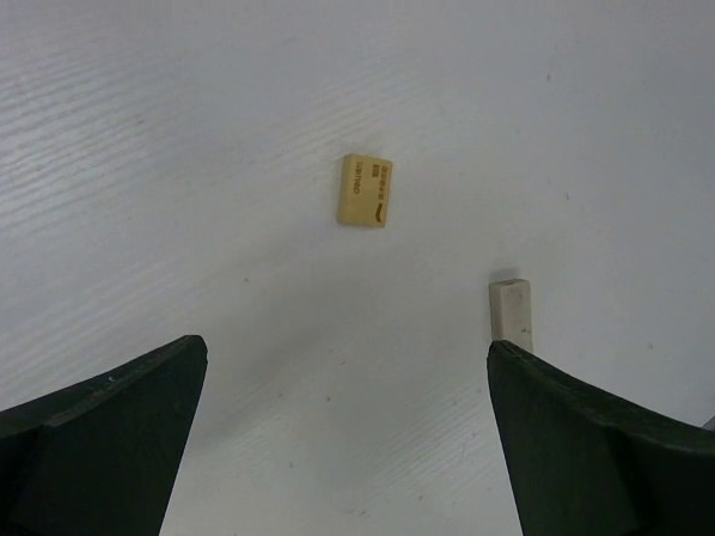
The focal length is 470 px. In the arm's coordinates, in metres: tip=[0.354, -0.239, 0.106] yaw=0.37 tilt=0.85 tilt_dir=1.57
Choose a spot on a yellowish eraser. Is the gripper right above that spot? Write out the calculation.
Yellowish eraser: pixel (364, 196)
Going straight down, the gripper lands at: (283, 312)
Error right in the picture: about 0.036 m
Error up in the picture: about 0.056 m
Picture right, in the arm's axes = (cos(yaw), sin(yaw)) = (cos(0.37), sin(0.37)) = (0.932, 0.362)
Picture up, in the arm's axes = (-sin(yaw), cos(yaw)) = (-0.362, 0.932)
Move = error right * picture right + error up * picture up = 0.036 * (0.932, 0.362) + 0.056 * (-0.362, 0.932) = (0.013, 0.065) m
Goal = tip + move = (0.354, -0.239) + (0.013, 0.065) = (0.367, -0.174) m
Distance to move = sqrt(0.013^2 + 0.065^2) = 0.066 m
Lined up (within 0.02 m)? 0.066 >= 0.02, so no
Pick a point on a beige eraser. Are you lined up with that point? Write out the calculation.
Beige eraser: pixel (511, 296)
Going straight down, the gripper lands at: (283, 312)
Error right in the picture: about 0.125 m
Error up in the picture: about 0.005 m
Picture right, in the arm's axes = (cos(yaw), sin(yaw)) = (cos(0.37), sin(0.37)) = (0.932, 0.362)
Picture up, in the arm's axes = (-sin(yaw), cos(yaw)) = (-0.362, 0.932)
Move = error right * picture right + error up * picture up = 0.125 * (0.932, 0.362) + 0.005 * (-0.362, 0.932) = (0.115, 0.050) m
Goal = tip + move = (0.354, -0.239) + (0.115, 0.050) = (0.469, -0.189) m
Distance to move = sqrt(0.115^2 + 0.050^2) = 0.125 m
Lined up (within 0.02 m)? 0.125 >= 0.02, so no
